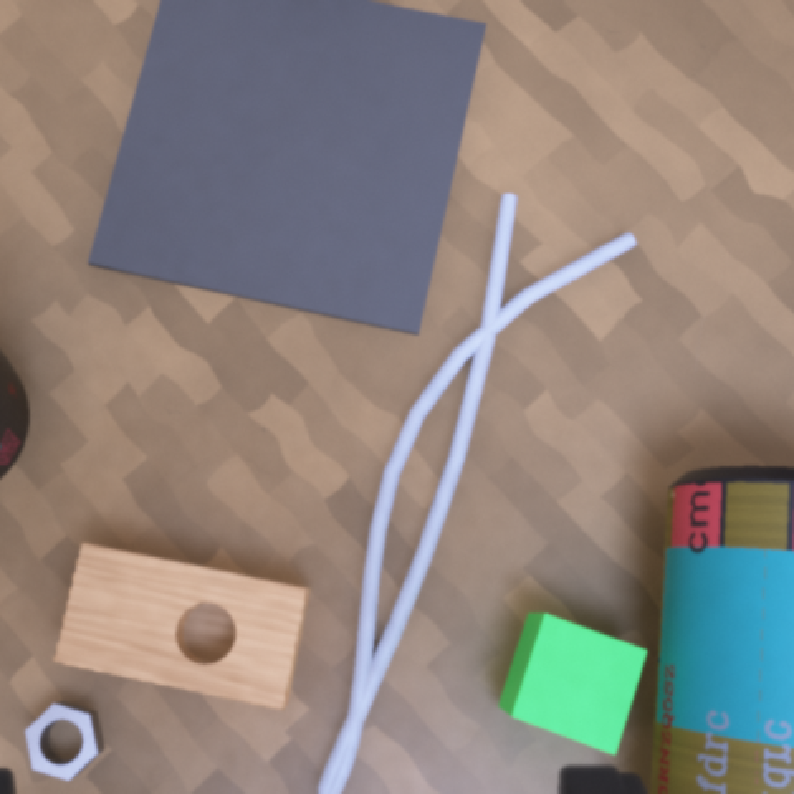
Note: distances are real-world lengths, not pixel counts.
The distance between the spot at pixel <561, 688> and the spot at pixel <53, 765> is 14.7 cm.
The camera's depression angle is 79°.
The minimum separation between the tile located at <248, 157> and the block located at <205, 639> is 8.5 cm.
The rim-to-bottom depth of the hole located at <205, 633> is 1.4 cm.
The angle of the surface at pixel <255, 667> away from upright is 90°.
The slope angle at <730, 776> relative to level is 42°.
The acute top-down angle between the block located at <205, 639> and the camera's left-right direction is 11°.
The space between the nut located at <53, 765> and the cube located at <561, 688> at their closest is 11.8 cm.
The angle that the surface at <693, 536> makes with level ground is 67°.
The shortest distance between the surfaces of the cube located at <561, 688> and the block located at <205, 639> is 6.2 cm.
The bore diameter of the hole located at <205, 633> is 1.7 cm.
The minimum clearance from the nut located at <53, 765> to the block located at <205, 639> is 1.3 cm.
